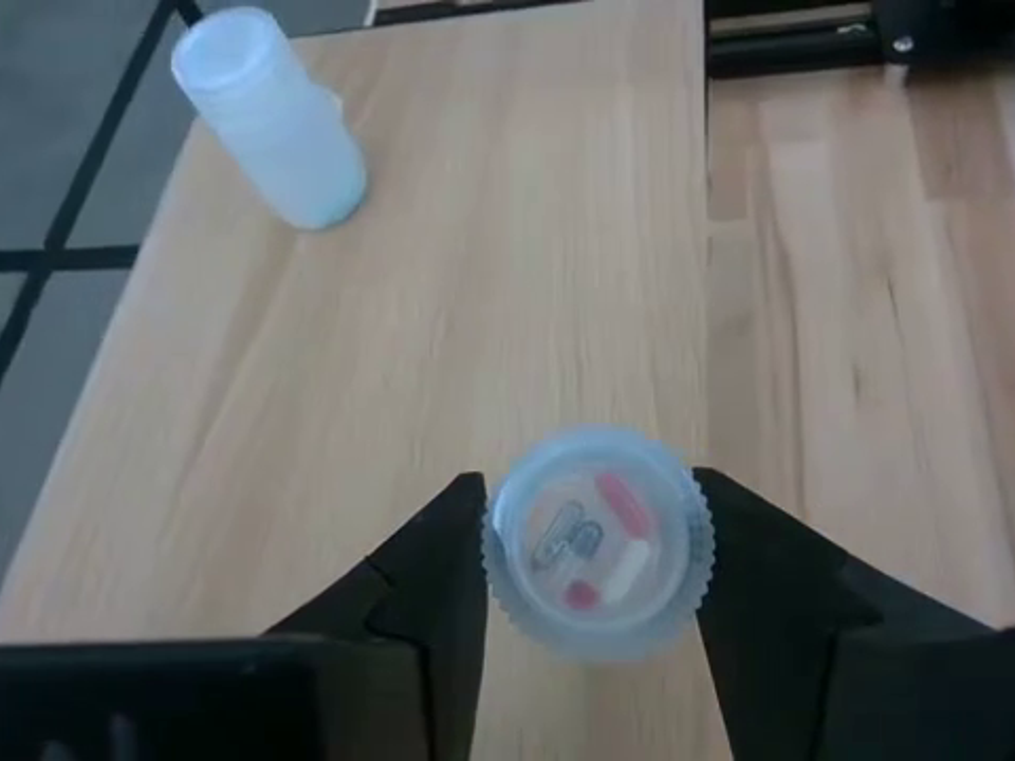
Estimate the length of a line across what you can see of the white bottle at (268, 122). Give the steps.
Physical span ≈ 3.2 cm
Endpoints: (230, 151), (318, 85)
Span in pixels = √((318 - 230)² + (151 - 85)²) = 110 px
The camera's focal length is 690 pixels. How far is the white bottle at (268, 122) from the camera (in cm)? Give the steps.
Depth = focal length · physical span / span in pixels = 690 · 3.2 / 110 = 20.1 cm
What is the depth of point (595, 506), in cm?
9.0
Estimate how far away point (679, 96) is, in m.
0.22
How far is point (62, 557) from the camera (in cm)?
19.3
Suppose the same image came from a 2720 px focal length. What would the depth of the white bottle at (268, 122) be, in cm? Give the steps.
Depth = focal length · physical span / span in pixels = 2720 · 3.2 / 110 = 79.1 cm
